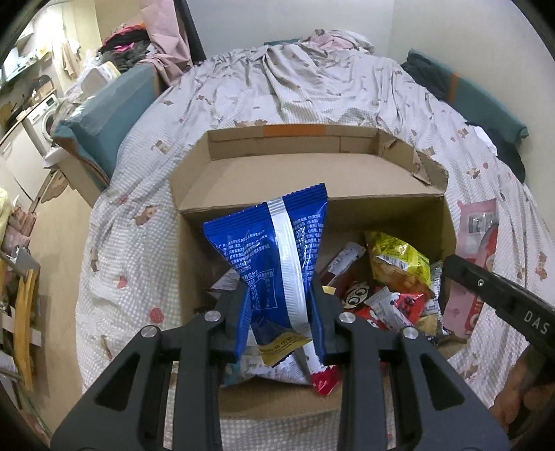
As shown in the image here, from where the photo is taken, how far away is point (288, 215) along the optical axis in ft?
0.377

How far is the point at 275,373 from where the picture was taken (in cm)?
15.5

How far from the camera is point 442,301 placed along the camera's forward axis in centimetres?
19.0

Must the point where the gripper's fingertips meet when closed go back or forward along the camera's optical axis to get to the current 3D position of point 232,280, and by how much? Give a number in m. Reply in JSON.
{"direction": "forward", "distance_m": 0.052}

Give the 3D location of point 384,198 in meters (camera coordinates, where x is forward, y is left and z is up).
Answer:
(0.184, -0.100, 0.023)

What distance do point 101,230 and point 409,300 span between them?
1.617 feet

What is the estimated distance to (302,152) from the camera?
12.92 inches

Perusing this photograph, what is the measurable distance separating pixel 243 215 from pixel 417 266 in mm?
184

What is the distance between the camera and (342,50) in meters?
0.886

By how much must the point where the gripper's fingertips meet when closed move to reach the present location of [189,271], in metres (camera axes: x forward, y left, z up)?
(0.040, 0.077, -0.007)

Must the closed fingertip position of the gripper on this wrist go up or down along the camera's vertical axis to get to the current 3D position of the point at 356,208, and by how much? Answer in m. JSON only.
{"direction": "up", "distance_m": 0.049}

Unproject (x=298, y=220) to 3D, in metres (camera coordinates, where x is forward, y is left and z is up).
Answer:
(0.113, -0.010, 0.001)

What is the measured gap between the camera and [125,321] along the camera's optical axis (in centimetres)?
22.4

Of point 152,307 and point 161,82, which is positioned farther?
point 161,82

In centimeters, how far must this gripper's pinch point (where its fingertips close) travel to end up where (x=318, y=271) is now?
13.8

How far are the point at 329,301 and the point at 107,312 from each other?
345 mm

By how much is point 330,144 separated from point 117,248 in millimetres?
405

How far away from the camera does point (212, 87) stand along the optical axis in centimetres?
63.6

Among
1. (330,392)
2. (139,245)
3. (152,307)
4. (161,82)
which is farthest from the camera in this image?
(161,82)

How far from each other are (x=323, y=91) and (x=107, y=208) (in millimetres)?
692

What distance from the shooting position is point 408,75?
74.6 cm

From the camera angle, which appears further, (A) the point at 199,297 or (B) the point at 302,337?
(A) the point at 199,297

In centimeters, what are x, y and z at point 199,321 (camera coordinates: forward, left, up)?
(7.2, 3.0, -3.8)

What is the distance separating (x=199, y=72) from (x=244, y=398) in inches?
40.72

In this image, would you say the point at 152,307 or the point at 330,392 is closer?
the point at 330,392

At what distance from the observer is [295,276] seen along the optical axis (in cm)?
9.7

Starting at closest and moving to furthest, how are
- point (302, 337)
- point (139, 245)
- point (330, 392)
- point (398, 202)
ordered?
point (302, 337)
point (330, 392)
point (398, 202)
point (139, 245)
